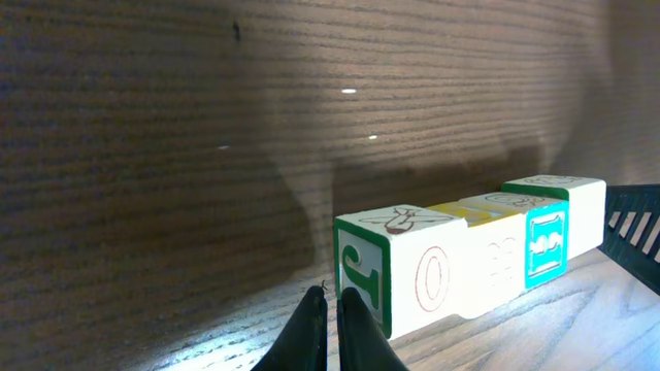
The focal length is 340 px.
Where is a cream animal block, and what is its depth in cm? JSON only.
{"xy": [399, 257], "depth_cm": 8.7}
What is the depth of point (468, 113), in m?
0.141
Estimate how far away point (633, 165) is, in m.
0.231
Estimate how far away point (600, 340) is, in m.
0.231
